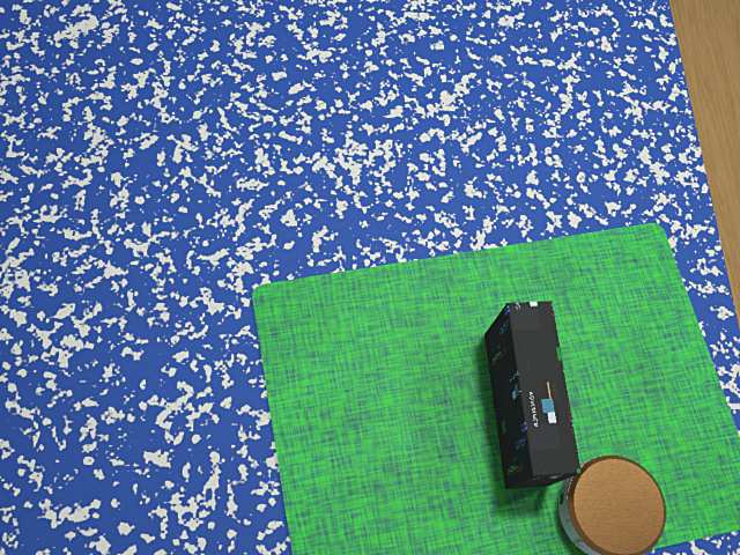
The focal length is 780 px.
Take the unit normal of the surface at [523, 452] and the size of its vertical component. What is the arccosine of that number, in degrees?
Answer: 89 deg
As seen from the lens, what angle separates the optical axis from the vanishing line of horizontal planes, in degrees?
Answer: 68 deg
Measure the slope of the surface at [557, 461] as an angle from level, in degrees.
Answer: 0 deg
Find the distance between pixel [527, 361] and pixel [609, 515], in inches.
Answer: 5.9 in
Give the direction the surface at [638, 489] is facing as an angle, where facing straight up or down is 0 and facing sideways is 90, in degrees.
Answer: 0 deg
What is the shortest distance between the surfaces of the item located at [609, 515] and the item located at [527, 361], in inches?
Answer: 0.4 in
